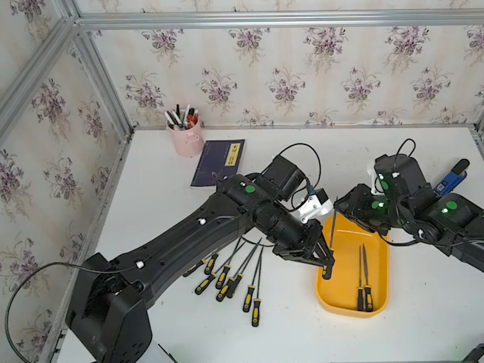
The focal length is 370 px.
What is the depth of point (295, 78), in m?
1.144
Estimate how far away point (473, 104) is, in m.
1.225
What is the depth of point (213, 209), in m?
0.535
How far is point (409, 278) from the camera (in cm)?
89.5
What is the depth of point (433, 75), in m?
1.139
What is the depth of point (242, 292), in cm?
88.3
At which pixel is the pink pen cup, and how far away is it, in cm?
(185, 127), 105.6 cm
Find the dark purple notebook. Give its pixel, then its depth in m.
(230, 151), 1.144 m
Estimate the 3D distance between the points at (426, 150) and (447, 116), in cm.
18.0
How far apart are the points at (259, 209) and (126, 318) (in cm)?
22.8
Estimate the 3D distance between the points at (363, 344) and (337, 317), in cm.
7.7
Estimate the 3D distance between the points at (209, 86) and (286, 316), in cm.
69.8
